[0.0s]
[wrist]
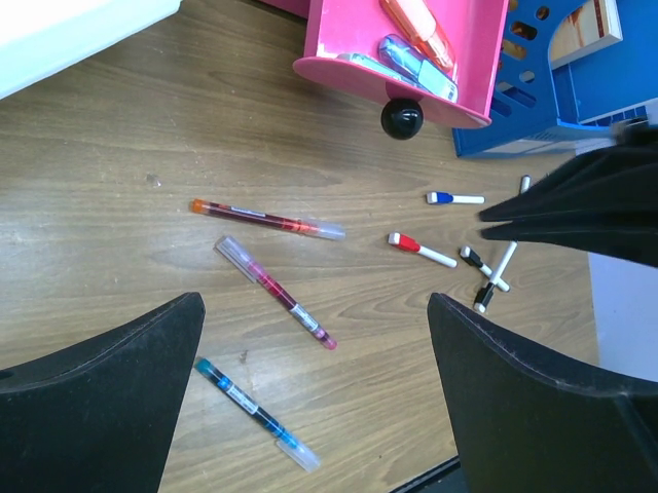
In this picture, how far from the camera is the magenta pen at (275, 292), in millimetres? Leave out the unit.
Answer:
339
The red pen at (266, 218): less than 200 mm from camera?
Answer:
no
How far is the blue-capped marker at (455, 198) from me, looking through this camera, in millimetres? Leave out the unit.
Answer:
495
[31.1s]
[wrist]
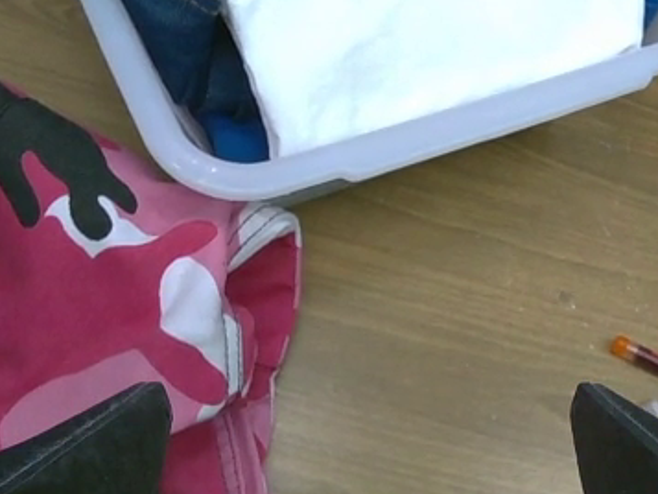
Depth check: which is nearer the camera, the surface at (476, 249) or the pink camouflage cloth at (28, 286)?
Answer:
pink camouflage cloth at (28, 286)
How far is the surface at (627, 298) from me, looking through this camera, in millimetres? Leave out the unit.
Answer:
374
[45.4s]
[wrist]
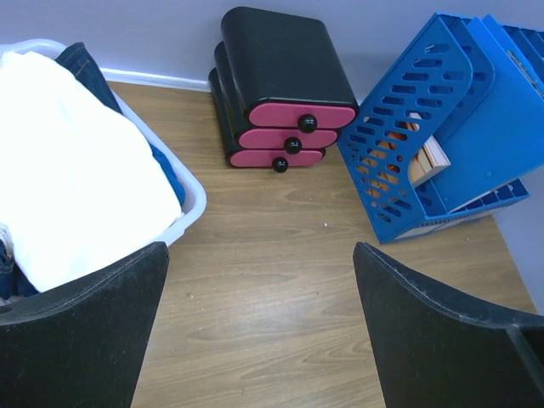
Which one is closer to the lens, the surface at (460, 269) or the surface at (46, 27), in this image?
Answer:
surface at (46, 27)
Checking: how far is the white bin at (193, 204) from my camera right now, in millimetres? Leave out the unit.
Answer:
446
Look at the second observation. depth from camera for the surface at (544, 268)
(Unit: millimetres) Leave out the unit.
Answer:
377
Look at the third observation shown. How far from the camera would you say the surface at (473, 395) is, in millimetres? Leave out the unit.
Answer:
65
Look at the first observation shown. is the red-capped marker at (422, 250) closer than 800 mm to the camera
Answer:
yes
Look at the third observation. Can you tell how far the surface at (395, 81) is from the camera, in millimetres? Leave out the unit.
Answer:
563
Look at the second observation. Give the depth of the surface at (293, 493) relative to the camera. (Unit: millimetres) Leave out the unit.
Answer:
323
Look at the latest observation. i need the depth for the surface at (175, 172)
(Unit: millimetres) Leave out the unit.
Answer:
456
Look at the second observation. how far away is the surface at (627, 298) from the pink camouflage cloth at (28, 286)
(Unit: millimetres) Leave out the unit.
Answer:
288
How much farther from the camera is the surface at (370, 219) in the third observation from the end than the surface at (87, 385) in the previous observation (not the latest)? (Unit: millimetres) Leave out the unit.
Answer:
154
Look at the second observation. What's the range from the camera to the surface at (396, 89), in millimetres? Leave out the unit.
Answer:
298
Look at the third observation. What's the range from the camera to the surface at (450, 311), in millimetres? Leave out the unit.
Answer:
73
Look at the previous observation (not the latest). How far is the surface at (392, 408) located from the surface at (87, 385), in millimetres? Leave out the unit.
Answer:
142
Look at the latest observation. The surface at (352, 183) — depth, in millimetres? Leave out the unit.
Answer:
698
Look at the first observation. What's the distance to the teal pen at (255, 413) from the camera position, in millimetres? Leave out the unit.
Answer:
317
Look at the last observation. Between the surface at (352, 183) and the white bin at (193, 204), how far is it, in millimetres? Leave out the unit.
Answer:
374
